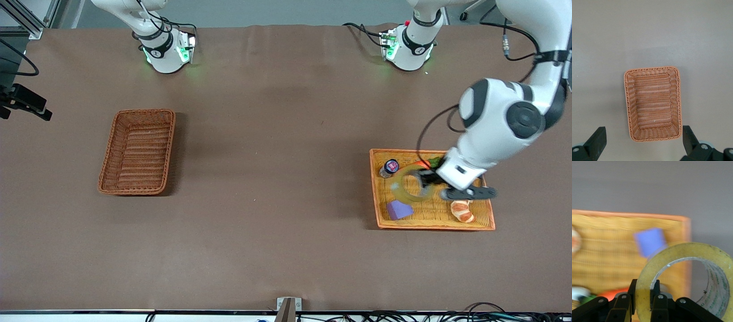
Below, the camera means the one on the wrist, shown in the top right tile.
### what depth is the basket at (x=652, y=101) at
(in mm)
638

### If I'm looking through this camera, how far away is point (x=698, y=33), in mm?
598

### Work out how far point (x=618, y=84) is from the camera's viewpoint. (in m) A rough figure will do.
0.63

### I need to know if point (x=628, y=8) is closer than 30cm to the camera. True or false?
False.

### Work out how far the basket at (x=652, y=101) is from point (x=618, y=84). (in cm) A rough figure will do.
19

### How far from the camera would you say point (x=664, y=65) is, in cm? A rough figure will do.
62

